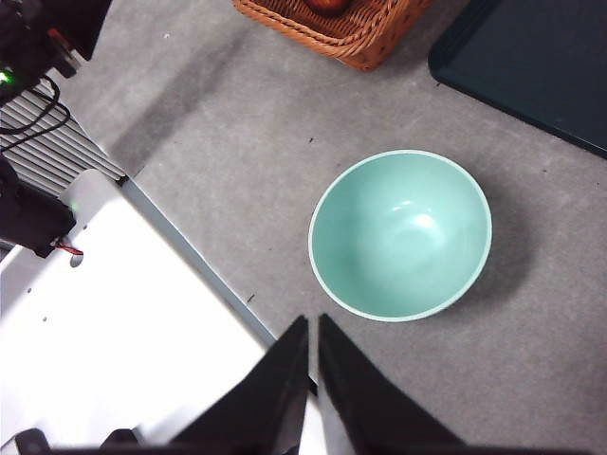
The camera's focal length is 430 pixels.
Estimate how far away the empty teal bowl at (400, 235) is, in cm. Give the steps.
Actual size ≈ 12.9 cm
Edges: (308, 236), (491, 236)
Size in pixels = 491 − 308 = 183 px
Depth = focal length × actual size ÷ size in pixels = 430 × 12.9 ÷ 183 = 30.3 cm
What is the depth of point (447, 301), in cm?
27.0
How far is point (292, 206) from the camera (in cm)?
38.4
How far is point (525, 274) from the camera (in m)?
0.290
